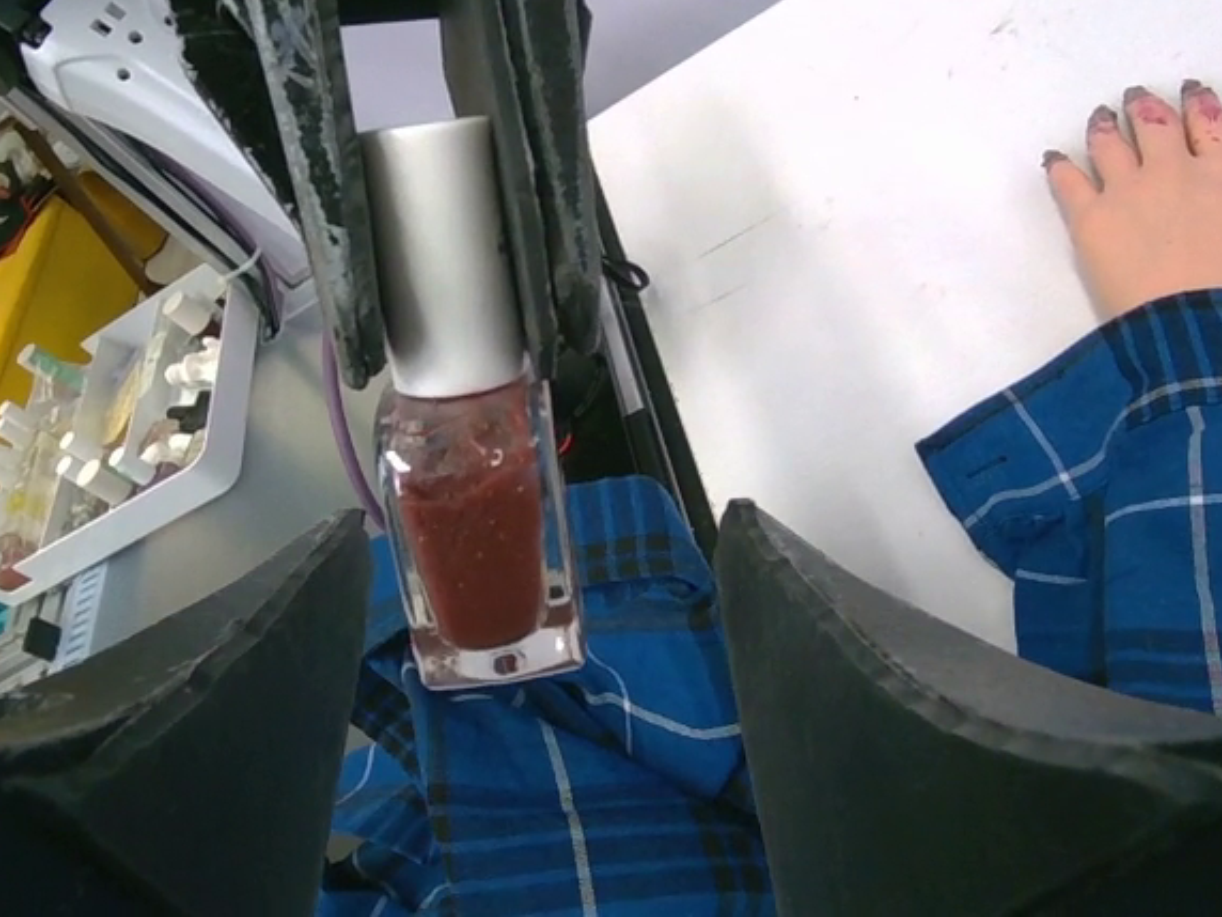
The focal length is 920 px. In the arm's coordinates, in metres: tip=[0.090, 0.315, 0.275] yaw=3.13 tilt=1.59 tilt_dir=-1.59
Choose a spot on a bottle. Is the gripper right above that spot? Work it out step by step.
Bottle: pixel (468, 456)
Going straight down, the gripper lands at: (944, 878)
Offset right in the picture ≈ 0.015 m (as if seen from straight overhead; perspective puts the point's pixel left of the landing spot)
Offset up in the picture ≈ -0.021 m (as if seen from straight overhead; perspective puts the point's pixel above the landing spot)
Picture right, in the arm's axes = (cos(yaw), sin(yaw)) = (cos(3.13), sin(3.13)) = (-1.000, 0.012)
Picture up, in the arm's axes = (-sin(yaw), cos(yaw)) = (-0.012, -1.000)
Move = offset right × picture right + offset up × picture up = 0.015 × (-1.000, 0.012) + (-0.021) × (-0.012, -1.000) = (-0.015, 0.021) m
Goal = tip + move = (0.090, 0.315) + (-0.015, 0.021) = (0.075, 0.336) m
Distance to move = √((-0.015)² + 0.021²) = 0.026 m
Lined up (within 0.02 m)? 0.026 ≥ 0.02, so no
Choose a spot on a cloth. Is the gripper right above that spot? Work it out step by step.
Cloth: pixel (543, 798)
Going straight down, the gripper lands at: (944, 878)
Offset right in the picture ≈ -0.087 m
Offset up in the picture ≈ 0.008 m
Picture right, in the arm's axes = (cos(yaw), sin(yaw)) = (cos(3.13), sin(3.13)) = (-1.000, 0.012)
Picture up, in the arm's axes = (-sin(yaw), cos(yaw)) = (-0.012, -1.000)
Move = offset right × picture right + offset up × picture up = -0.087 × (-1.000, 0.012) + 0.008 × (-0.012, -1.000) = (0.087, -0.009) m
Goal = tip + move = (0.090, 0.315) + (0.087, -0.009) = (0.177, 0.306) m
Distance to move = √(0.087² + (-0.009)²) = 0.087 m
Lined up (within 0.02 m)? 0.087 ≥ 0.02, so no
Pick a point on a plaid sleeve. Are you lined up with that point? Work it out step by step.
Plaid sleeve: pixel (1148, 479)
Going straight down, the gripper lands at: (944, 878)
Offset right in the picture ≈ 0.106 m
Offset up in the picture ≈ 0.100 m
Picture right, in the arm's axes = (cos(yaw), sin(yaw)) = (cos(3.13), sin(3.13)) = (-1.000, 0.012)
Picture up, in the arm's axes = (-sin(yaw), cos(yaw)) = (-0.012, -1.000)
Move = offset right × picture right + offset up × picture up = 0.106 × (-1.000, 0.012) + 0.100 × (-0.012, -1.000) = (-0.107, -0.099) m
Goal = tip + move = (0.090, 0.315) + (-0.107, -0.099) = (-0.017, 0.216) m
Distance to move = √((-0.107)² + (-0.099)²) = 0.146 m
Lined up (within 0.02 m)? 0.146 ≥ 0.02, so no
